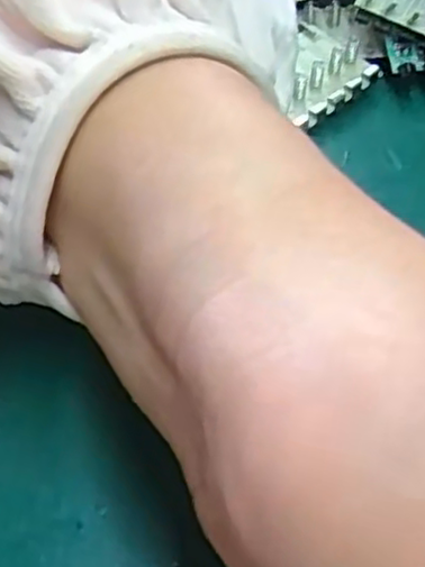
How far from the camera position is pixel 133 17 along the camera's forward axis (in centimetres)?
14.3

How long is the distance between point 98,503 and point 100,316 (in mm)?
55

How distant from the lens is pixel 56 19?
14.4 cm

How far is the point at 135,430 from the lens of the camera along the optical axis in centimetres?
18.2

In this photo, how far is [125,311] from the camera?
13.0 centimetres

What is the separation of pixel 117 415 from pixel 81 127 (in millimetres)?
78

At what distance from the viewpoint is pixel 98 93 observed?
0.444 ft

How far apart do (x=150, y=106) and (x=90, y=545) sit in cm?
9.7

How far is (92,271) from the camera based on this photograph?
0.141 m

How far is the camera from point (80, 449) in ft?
0.593

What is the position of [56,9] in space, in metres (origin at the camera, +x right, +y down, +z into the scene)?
(-0.030, -0.052, 0.144)

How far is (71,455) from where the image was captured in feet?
0.592

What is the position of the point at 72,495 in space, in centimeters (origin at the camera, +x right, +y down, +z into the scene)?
(-3.2, 4.9, 17.4)

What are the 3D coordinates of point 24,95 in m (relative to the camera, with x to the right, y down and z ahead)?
(-0.035, -0.035, 0.142)

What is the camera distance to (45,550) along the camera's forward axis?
167 millimetres
